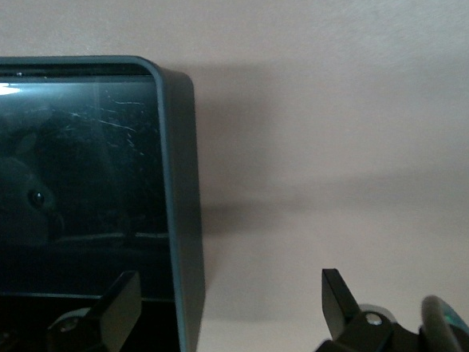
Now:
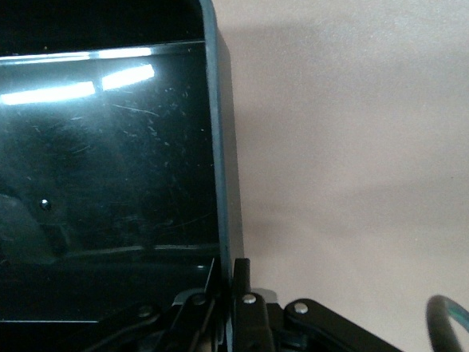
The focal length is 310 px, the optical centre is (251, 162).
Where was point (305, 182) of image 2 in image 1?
[251, 185]
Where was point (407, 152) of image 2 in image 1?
[334, 164]
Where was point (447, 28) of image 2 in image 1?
[364, 66]
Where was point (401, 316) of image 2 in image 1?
hidden
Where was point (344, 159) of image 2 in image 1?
[283, 167]
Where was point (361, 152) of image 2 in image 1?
[297, 162]
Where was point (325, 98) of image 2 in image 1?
[267, 117]
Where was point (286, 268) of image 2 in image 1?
[236, 255]
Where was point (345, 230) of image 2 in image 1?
[284, 225]
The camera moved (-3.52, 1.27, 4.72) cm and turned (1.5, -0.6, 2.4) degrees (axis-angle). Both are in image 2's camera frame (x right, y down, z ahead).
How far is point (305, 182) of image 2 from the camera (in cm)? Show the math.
In image 1: (251, 185)
Lens distortion: small
Without the rotation = (251, 185) rotated by (-1.5, 0.6, -2.4) degrees = (255, 193)
Parallax in x = 255 − 305 = -50 px
Pixels from centre = 255 − 251 = 4 px
Depth = (focal length × move right − pixels from centre × move ahead) / parallax = (310 × (-3.52) − 4 × 4.72) / (-50) = (-1091.2 − 18.88) / (-50) = -1110.08 / (-50) = 22.2 cm
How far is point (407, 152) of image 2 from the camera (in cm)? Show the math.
In image 1: (334, 164)
Lens distortion: small
Without the rotation = (334, 164) rotated by (-1.5, 0.6, -2.4) degrees = (338, 169)
Parallax in x = 338 − 407 = -69 px
Pixels from centre = 338 − 251 = 87 px
Depth = (focal length × move right − pixels from centre × move ahead) / parallax = (310 × (-3.52) − 87 × 4.72) / (-69) = (-1091.2 − 410.64) / (-69) = -1501.84 / (-69) = 21.8 cm
